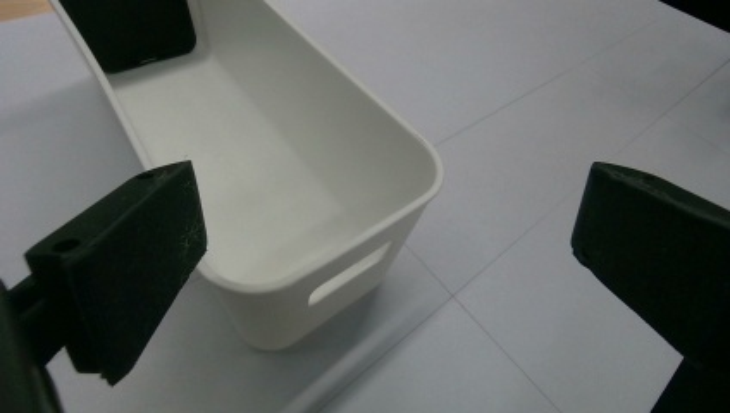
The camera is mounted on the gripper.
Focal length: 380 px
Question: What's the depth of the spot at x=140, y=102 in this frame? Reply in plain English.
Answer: The distance from the camera to the spot at x=140, y=102 is 27.3 cm.

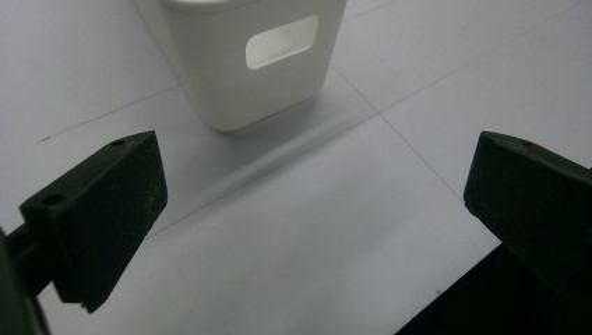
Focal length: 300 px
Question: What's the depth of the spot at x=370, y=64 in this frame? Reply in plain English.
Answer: The distance from the camera to the spot at x=370, y=64 is 23.6 cm.

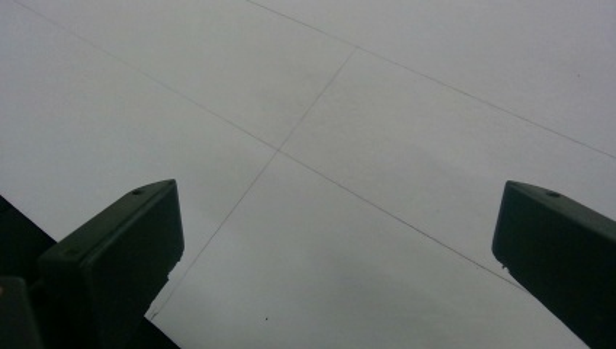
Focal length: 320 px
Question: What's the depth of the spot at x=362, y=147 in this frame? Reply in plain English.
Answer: The distance from the camera to the spot at x=362, y=147 is 18.6 cm.

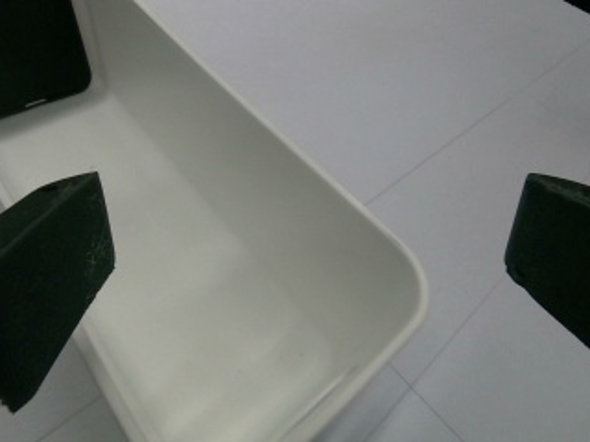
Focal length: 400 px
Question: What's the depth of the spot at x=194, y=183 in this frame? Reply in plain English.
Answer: The distance from the camera to the spot at x=194, y=183 is 23.9 cm.

